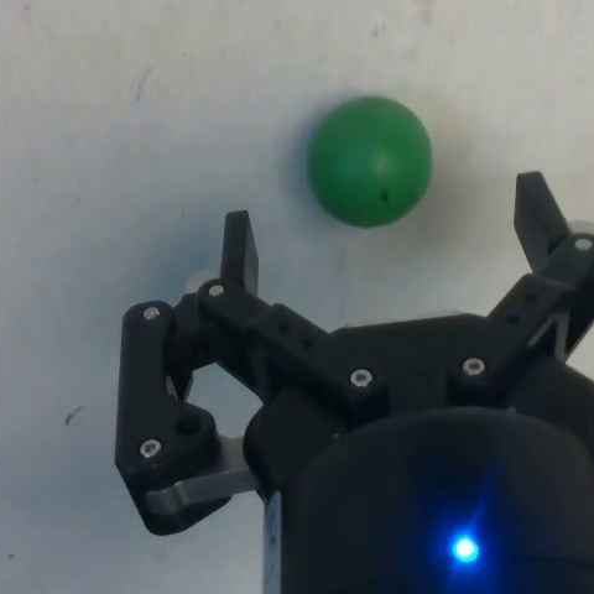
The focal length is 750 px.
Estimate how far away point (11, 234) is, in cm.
30.0
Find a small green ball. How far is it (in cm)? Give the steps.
Position in the image: (369, 155)
Edges: (369, 97), (369, 225)
Size in pixels = 225 − 97 = 128 px
True size ≈ 4.2 cm
Distance from the camera = focal length × true size / size in pixels = 750 × 4.2 / 128 = 24.6 cm
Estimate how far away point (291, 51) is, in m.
0.257
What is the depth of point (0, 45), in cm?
25.2
